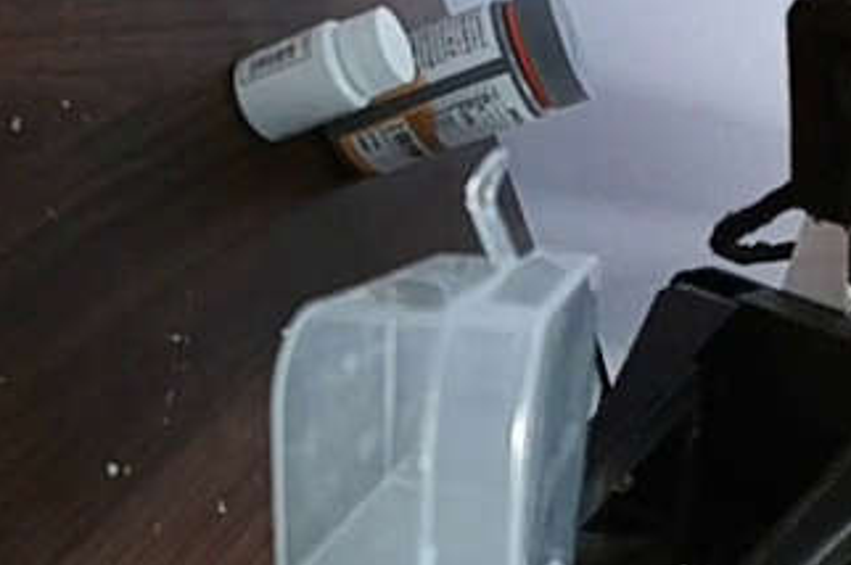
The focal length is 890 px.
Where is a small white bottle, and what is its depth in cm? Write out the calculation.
Location: (321, 75)
Edges: (240, 109), (407, 37)
Size in pixels = sqrt((407 - 240)**2 + (109 - 37)**2) = 182 px
True size ~ 6.4 cm
Depth = focal length * true size / size in pixels = 890 * 6.4 / 182 = 31.3 cm
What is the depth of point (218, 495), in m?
0.248
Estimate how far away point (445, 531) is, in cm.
7.3
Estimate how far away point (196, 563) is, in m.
0.233
